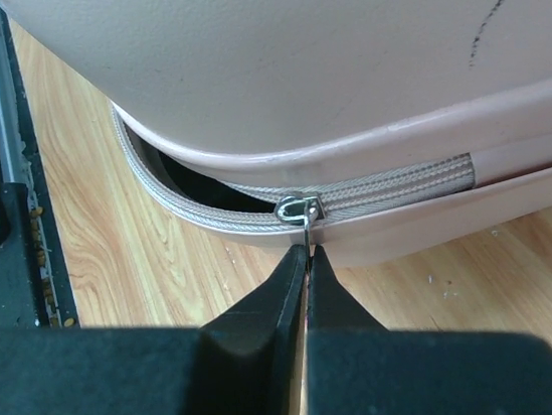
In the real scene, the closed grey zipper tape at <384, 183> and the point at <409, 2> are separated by 5 cm, point to point.
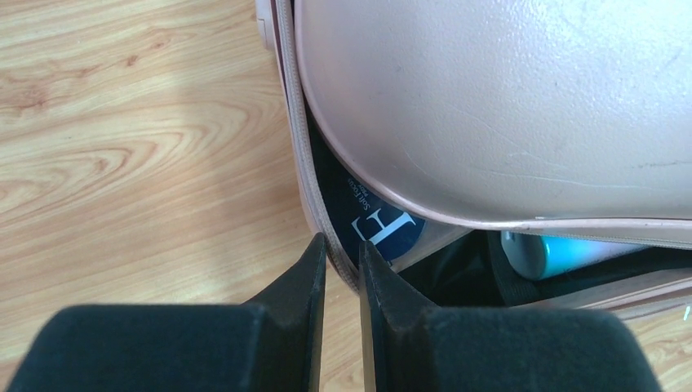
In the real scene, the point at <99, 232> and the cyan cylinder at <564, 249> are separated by 29 cm, point to point.
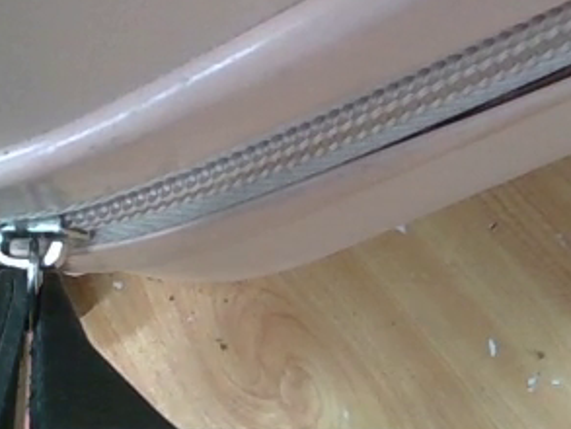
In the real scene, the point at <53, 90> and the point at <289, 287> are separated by 14 cm, point to point.
